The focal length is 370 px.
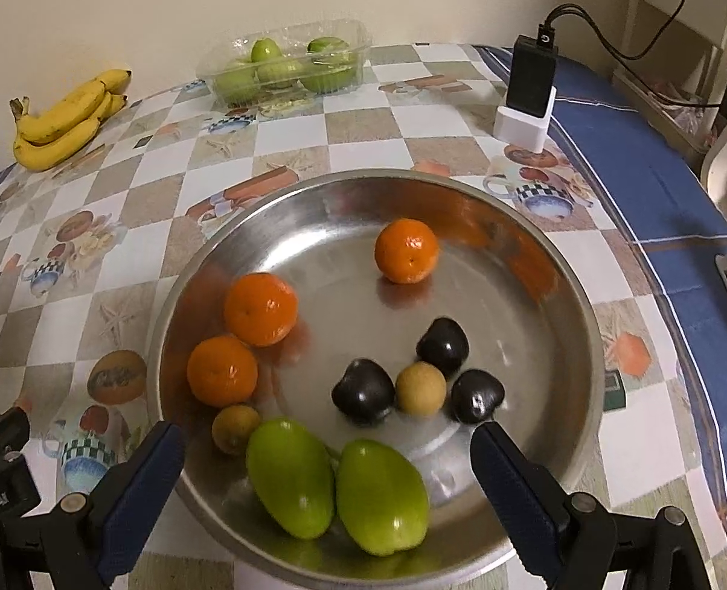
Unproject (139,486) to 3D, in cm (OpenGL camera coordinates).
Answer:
(-5.3, -4.6, -6.8)

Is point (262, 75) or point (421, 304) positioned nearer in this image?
point (421, 304)

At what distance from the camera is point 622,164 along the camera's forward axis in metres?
0.291

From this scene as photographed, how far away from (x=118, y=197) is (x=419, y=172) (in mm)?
287

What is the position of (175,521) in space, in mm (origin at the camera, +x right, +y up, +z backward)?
(-97, -120, -150)

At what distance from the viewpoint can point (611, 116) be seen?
34.6 cm

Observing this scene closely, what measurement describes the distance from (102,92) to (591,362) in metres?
0.614

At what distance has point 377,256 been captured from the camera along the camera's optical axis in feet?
0.686

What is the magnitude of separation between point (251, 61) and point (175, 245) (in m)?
0.295

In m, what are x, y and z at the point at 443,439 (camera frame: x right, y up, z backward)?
(0.042, -0.072, -0.173)

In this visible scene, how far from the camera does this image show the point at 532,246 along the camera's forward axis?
201 mm

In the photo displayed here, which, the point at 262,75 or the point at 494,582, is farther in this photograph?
the point at 262,75

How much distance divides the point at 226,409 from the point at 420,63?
0.452 m

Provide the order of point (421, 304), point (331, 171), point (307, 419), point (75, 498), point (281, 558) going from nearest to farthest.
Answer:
point (75, 498) → point (281, 558) → point (307, 419) → point (421, 304) → point (331, 171)

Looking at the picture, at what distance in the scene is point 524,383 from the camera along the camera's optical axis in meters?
0.183

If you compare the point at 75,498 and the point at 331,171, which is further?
the point at 331,171

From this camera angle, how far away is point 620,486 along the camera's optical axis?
5.77 inches

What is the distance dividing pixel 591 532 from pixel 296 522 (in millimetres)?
118

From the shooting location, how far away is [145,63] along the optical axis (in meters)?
0.403

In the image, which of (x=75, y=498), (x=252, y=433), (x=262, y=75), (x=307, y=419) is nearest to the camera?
(x=75, y=498)

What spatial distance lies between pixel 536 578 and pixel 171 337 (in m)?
0.229

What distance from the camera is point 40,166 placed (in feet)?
1.197

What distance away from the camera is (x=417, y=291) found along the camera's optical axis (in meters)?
0.220
